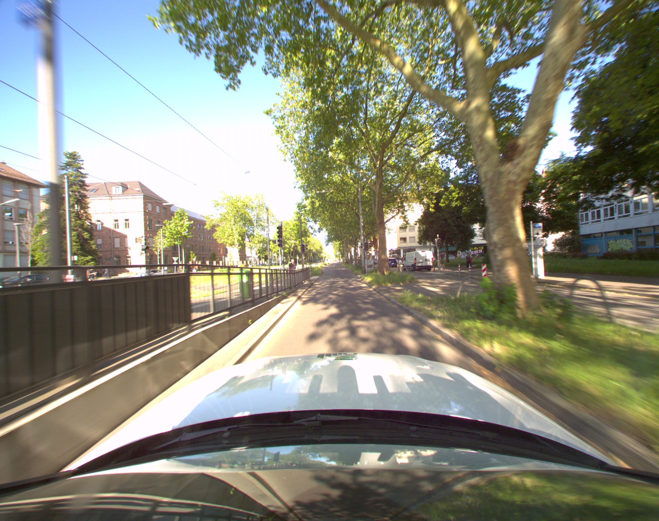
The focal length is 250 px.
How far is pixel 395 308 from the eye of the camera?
790 centimetres

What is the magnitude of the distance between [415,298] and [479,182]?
4.15m

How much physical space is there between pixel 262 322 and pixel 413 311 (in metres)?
3.94

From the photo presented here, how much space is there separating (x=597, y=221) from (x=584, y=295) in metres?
43.4

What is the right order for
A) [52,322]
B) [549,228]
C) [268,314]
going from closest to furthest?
[52,322], [268,314], [549,228]

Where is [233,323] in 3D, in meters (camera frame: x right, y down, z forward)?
(-1.92, 1.22, 4.69)

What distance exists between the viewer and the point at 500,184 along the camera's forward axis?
458 centimetres

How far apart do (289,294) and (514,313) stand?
835 cm

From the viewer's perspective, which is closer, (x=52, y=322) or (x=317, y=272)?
(x=52, y=322)

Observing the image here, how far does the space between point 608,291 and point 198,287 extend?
13944 mm

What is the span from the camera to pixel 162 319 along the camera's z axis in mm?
3024

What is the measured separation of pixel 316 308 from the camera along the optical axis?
321 inches

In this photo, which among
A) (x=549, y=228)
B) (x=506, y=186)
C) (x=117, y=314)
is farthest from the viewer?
(x=549, y=228)

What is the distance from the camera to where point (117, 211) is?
5078 cm

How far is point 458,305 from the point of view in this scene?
5755 mm

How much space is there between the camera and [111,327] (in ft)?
7.69

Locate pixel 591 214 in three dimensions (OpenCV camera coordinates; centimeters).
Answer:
(3796, -655, 3636)

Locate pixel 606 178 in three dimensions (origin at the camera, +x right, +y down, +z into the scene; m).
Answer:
(15.60, -4.54, 14.11)

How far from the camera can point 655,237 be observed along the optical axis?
2914 cm

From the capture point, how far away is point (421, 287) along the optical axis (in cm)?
1172

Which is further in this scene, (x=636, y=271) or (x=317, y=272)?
(x=317, y=272)

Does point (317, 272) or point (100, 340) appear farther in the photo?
point (317, 272)

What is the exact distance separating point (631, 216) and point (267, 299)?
44.8 m
